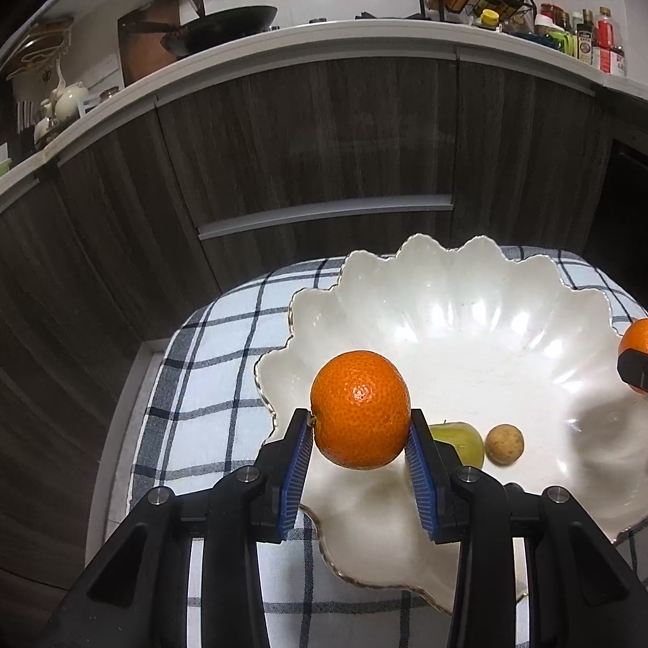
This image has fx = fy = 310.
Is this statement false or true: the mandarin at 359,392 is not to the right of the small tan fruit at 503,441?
true
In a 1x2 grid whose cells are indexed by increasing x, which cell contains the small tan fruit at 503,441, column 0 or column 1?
column 1
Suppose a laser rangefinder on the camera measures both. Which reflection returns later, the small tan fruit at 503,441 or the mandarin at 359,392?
the small tan fruit
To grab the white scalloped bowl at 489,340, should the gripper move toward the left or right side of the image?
right
